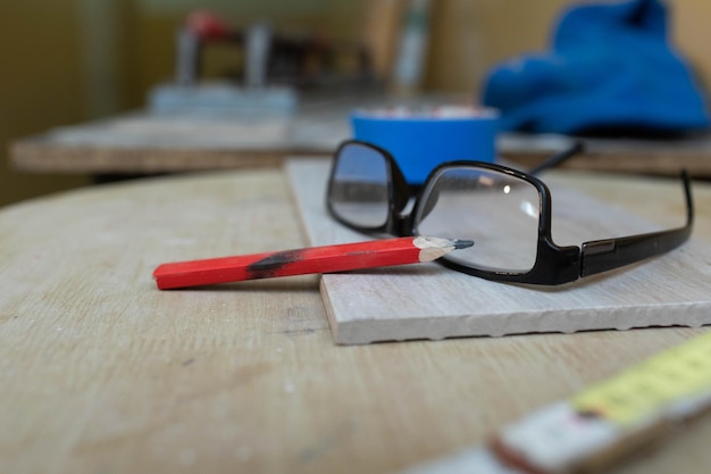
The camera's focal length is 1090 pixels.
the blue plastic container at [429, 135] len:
0.075 m
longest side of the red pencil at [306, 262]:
0.126 m
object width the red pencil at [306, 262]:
0.009 m
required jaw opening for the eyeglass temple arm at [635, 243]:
0.010 m
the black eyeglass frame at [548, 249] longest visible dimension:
0.139 m
